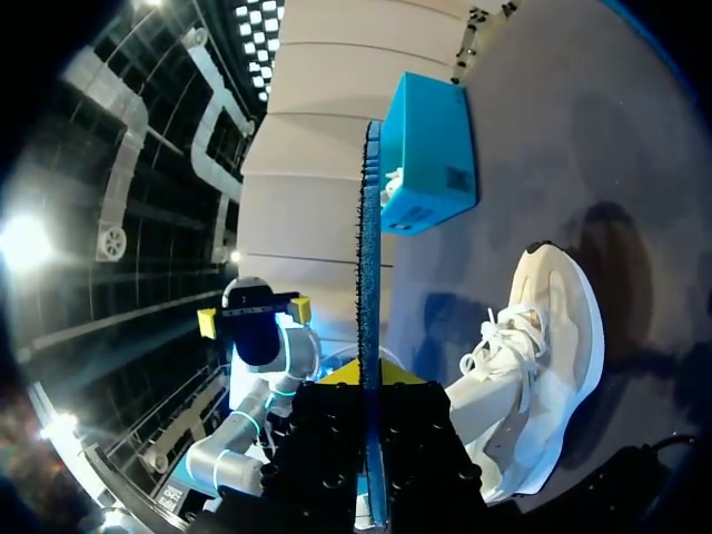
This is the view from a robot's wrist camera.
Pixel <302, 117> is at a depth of 181 cm.
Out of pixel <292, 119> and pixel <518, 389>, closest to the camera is pixel <518, 389>.
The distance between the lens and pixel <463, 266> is 41 cm.
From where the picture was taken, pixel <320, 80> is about 159 cm away.
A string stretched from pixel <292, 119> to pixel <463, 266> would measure 221 cm.
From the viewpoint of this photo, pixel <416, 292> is 66 cm away.
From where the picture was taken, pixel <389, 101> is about 181 cm away.
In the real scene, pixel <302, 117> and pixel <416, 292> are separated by 209 cm, point to point.
